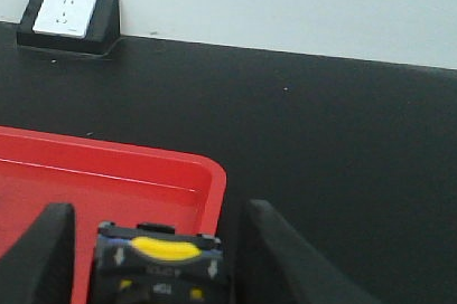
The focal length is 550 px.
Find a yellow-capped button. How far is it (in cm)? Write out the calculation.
Pixel: (168, 250)
Edge pixels: (131, 245), (199, 253)
Size in pixels = sqrt((199 - 131)**2 + (253 - 245)**2) = 68 px
True size ~ 1.4 cm
Distance = focal length * true size / size in pixels = 550 * 1.4 / 68 = 11.3 cm
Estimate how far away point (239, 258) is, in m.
0.118
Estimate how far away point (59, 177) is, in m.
0.588
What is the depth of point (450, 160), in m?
0.627
